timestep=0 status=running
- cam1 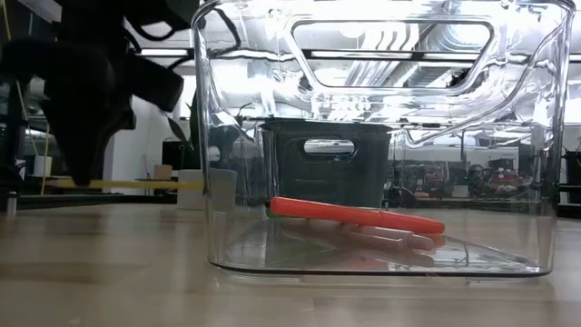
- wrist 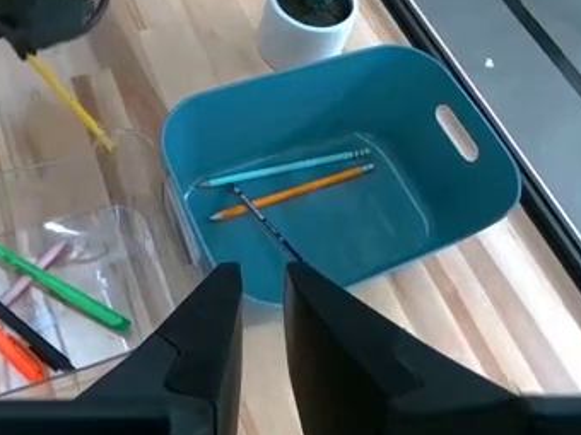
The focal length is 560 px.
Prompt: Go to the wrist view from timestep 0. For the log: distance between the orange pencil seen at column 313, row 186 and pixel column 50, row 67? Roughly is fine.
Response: Around 307 mm

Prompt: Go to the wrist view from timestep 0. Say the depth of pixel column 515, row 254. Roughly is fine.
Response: Around 596 mm

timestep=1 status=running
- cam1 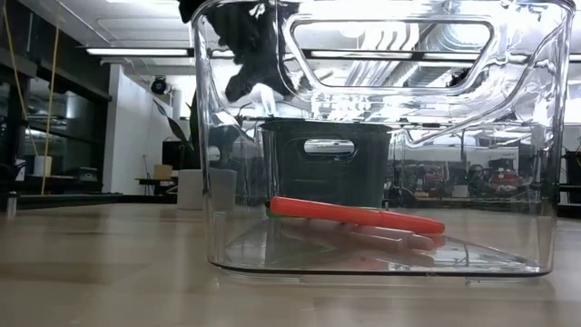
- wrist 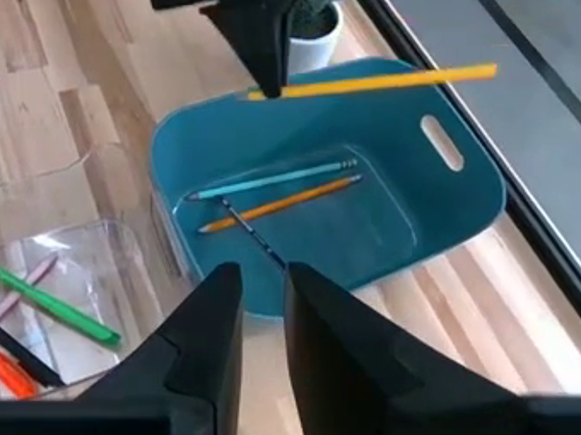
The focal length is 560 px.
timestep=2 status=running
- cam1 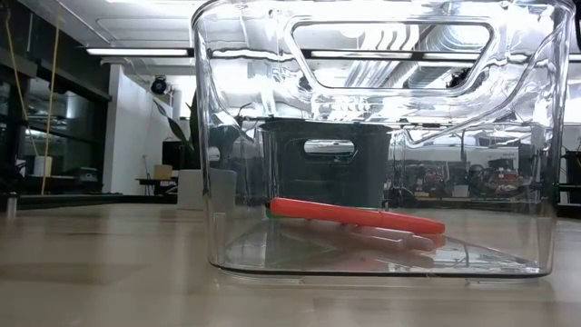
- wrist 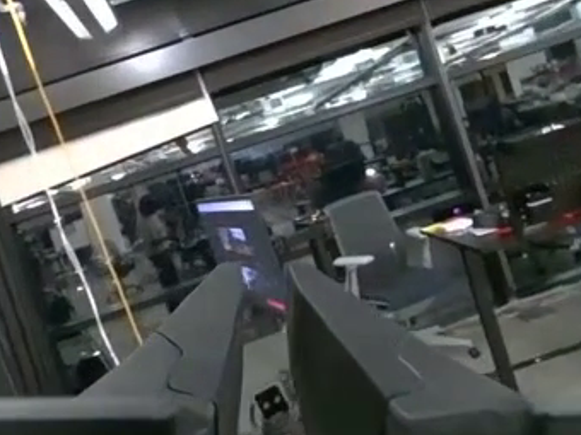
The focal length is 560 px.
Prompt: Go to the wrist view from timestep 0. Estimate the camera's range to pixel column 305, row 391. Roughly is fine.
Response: Around 91 mm

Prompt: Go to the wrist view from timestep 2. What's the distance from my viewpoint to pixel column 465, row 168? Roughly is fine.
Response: Around 4322 mm

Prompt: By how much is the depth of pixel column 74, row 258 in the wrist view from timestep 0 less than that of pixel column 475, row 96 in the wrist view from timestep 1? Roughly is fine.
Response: 1519 mm

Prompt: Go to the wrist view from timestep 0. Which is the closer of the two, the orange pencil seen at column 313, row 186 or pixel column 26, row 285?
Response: Pixel column 26, row 285

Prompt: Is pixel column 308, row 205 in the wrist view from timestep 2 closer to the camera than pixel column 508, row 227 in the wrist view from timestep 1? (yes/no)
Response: No

